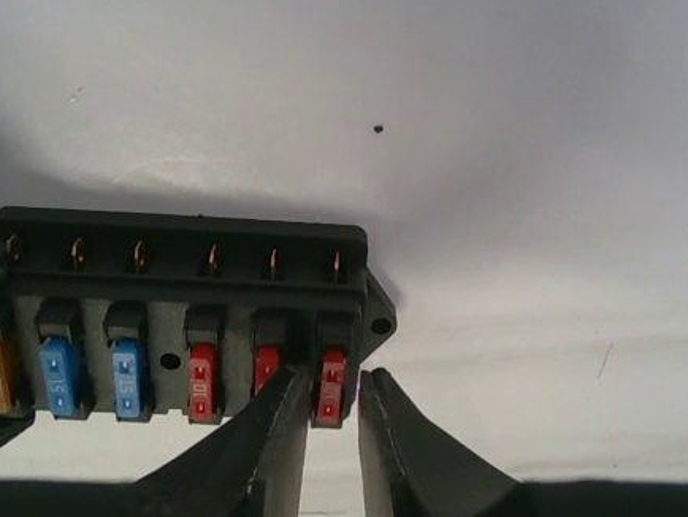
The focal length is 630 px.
How far must the arm move sideways so the gripper is aligned with the small red fuse near 267,359? Reply in plain English.
Answer:
Lining my fingers up with the small red fuse near 267,359 takes a sideways move of 12 mm to the left.
